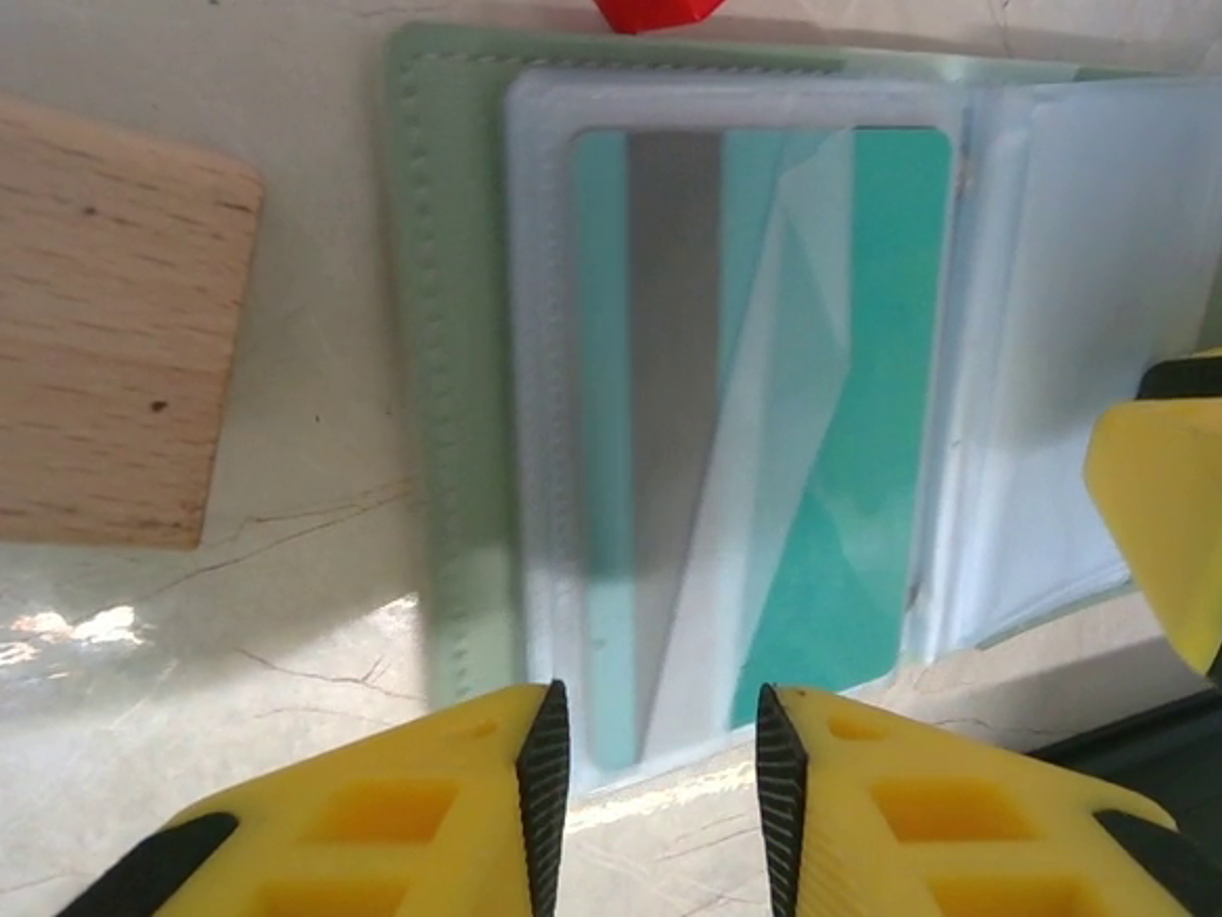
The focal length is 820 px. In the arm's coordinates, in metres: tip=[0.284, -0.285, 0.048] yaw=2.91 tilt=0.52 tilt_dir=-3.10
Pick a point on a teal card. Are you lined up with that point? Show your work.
Teal card: at (838, 331)
Going straight down, the gripper lands at: (582, 630)
Offset right in the picture ≈ 0.038 m
Offset up in the picture ≈ 0.038 m
Picture right, in the arm's axes = (cos(yaw), sin(yaw)) = (cos(2.91), sin(2.91)) = (-0.973, 0.230)
Picture up, in the arm's axes = (-sin(yaw), cos(yaw)) = (-0.230, -0.973)
Move = offset right * picture right + offset up * picture up = 0.038 * (-0.973, 0.230) + 0.038 * (-0.230, -0.973) = (-0.046, -0.028) m
Target = tip + move = (0.284, -0.285) + (-0.046, -0.028) = (0.238, -0.313) m
Distance to move = sqrt((-0.046)^2 + (-0.028)^2) = 0.054 m
Lined up (within 0.02 m)? 0.054 >= 0.02, so no
